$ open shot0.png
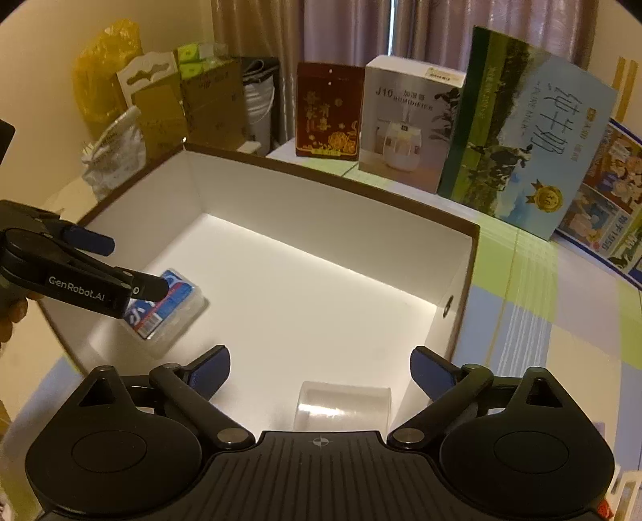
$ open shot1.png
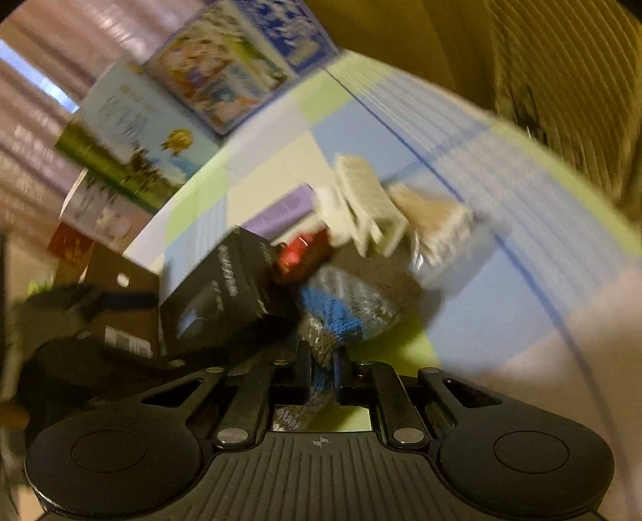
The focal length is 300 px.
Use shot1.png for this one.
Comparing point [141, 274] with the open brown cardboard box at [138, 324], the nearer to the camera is the open brown cardboard box at [138, 324].
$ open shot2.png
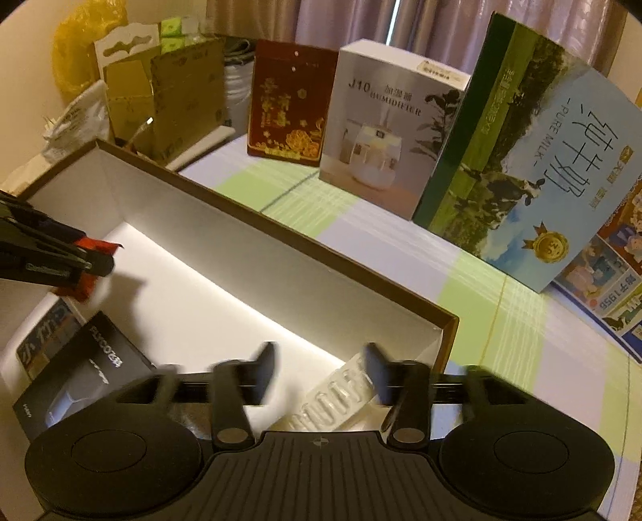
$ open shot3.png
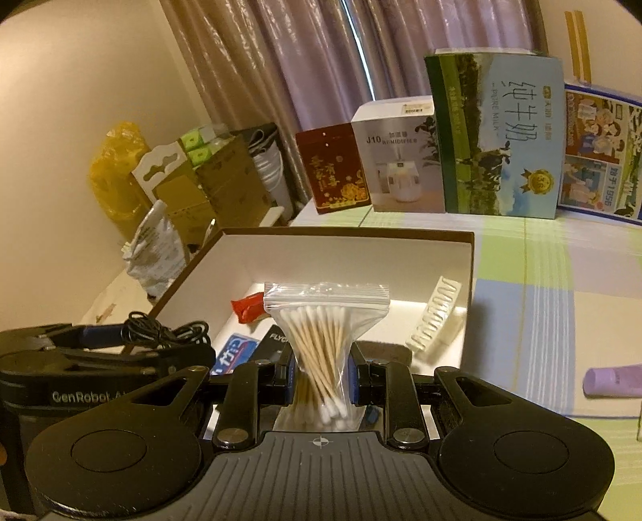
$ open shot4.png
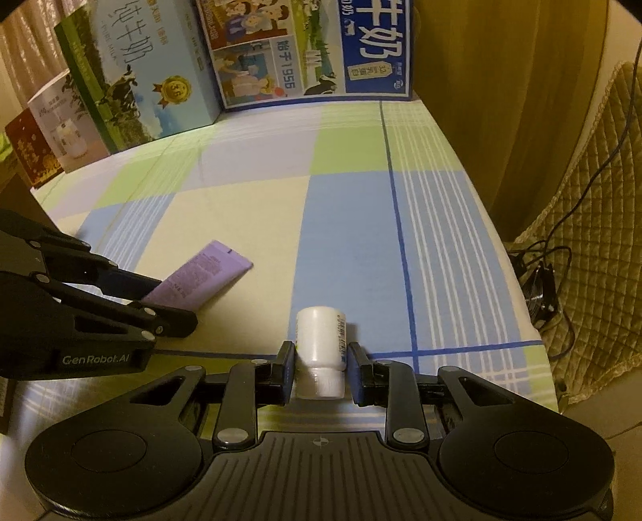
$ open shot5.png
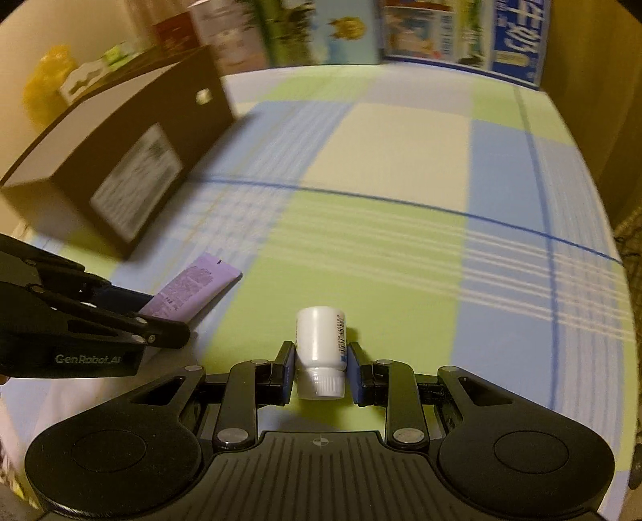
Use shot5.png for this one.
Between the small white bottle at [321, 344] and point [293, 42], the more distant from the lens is point [293, 42].
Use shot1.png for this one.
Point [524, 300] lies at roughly 159 mm from the camera.
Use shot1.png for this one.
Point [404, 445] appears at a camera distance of 54 mm.
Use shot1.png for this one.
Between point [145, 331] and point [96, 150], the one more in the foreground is point [145, 331].
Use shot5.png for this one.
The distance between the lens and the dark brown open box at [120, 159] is 206 mm.
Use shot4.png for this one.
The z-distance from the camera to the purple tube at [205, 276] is 201 mm.
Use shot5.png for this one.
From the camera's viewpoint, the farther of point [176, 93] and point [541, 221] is point [176, 93].
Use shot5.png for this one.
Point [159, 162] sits 253 mm from the camera.
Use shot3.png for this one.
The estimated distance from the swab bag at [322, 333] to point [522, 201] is 441 mm.
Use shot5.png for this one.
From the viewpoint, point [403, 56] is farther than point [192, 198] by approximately 123 mm.
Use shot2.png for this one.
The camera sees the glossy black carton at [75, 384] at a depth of 147 mm.
